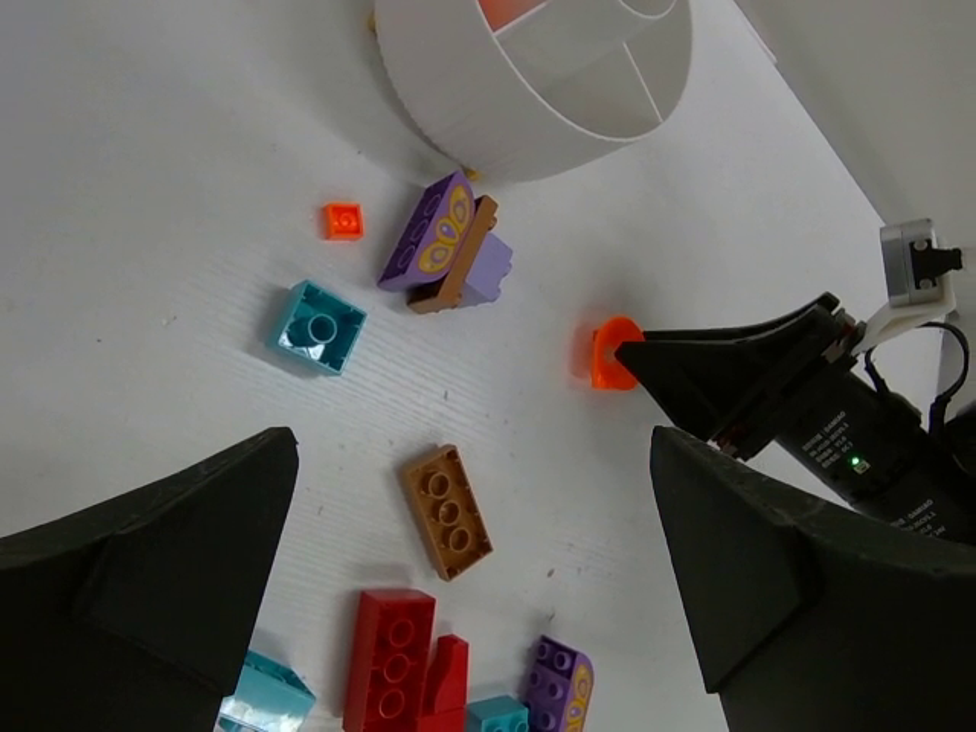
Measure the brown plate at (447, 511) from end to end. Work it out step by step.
Real size ≈ 6.8 cm
Edge pixels: (423, 451), (467, 569)
Size in the image = √((467 - 423)² + (569 - 451)²) = 126 px
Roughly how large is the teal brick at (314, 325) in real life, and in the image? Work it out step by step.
Real size ≈ 3.4 cm
Edge pixels: (282, 309), (353, 345)
Size in the image = √((353 - 282)² + (345 - 309)²) = 80 px
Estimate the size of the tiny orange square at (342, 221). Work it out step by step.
Real size ≈ 1.9 cm
Edge pixels: (321, 221), (362, 221)
Size in the image = 362 - 321 = 41 px
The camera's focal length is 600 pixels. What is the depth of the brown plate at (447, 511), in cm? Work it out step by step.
Distance = focal length · real size / size in the image = 600 · 6.8 / 126 = 32.4 cm
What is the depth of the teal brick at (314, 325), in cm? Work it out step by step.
Distance = focal length · real size / size in the image = 600 · 3.4 / 80 = 25.5 cm
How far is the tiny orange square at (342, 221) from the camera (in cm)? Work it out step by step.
Distance = focal length · real size / size in the image = 600 · 1.9 / 41 = 27.8 cm
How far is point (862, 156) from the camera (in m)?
0.641
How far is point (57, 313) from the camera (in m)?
0.223
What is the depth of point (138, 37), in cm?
24.2
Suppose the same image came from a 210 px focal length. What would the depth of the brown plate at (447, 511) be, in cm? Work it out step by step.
Distance = focal length · real size / size in the image = 210 · 6.8 / 126 = 11.3 cm
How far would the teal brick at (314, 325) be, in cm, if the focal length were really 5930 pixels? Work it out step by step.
Distance = focal length · real size / size in the image = 5930 · 3.4 / 80 = 252.0 cm
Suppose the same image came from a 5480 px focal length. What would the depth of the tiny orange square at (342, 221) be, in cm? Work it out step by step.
Distance = focal length · real size / size in the image = 5480 · 1.9 / 41 = 254.0 cm
